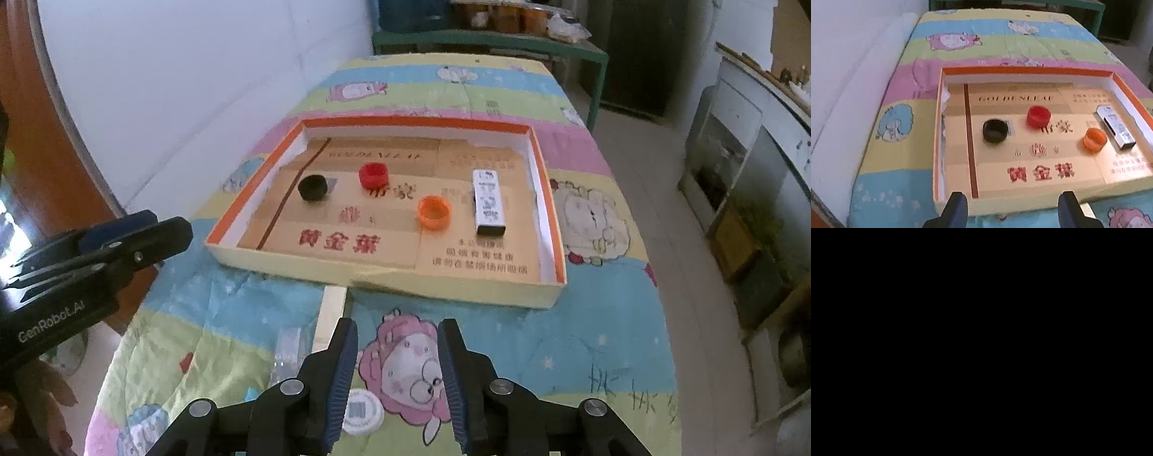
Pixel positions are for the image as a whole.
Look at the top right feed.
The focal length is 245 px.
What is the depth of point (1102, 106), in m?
0.35
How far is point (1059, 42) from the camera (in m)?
0.56
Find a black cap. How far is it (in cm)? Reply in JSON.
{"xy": [994, 131], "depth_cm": 28.4}
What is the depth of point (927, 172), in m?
0.25
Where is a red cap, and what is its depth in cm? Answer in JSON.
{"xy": [1039, 116], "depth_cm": 31.7}
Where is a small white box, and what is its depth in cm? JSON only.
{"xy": [1116, 128], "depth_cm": 32.0}
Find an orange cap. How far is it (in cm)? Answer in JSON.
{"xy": [1094, 140], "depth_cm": 30.8}
